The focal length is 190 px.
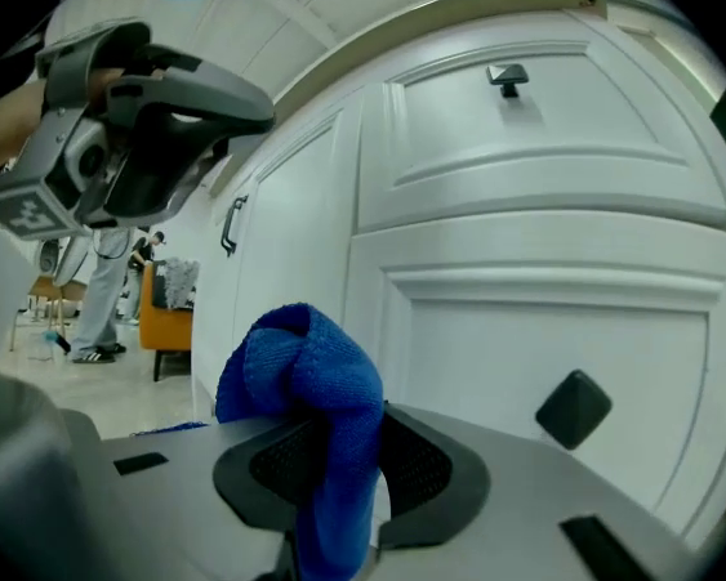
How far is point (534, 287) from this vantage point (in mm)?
80

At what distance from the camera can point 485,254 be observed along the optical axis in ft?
0.314

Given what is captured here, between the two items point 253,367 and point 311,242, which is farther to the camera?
point 311,242

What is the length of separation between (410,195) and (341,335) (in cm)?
10.7

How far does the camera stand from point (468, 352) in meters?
0.097

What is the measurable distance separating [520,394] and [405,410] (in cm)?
6.2

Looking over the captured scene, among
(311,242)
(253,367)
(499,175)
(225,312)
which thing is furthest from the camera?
(225,312)

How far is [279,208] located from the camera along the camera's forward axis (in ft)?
0.826

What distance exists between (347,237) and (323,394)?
0.402 ft

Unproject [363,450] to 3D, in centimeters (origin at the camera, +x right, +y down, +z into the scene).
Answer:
(0.0, 7.6, 7.5)

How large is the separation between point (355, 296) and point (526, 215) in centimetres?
11.9

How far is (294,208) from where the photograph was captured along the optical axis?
8.89 inches

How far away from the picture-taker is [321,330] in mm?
82

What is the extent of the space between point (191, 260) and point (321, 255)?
0.986 meters

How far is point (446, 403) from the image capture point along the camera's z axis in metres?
0.097

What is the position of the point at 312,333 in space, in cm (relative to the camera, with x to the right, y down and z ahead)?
(-2.1, 1.8, 7.9)

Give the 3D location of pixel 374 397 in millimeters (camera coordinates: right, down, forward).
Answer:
(6, 49, 81)

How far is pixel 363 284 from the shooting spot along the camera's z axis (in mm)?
139

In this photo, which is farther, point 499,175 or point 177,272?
point 177,272

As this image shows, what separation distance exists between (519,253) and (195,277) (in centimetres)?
110.8

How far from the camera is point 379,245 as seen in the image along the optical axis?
0.445ft

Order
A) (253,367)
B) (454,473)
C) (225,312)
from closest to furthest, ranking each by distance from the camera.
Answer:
(454,473) < (253,367) < (225,312)

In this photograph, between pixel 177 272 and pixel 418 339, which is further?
pixel 177 272
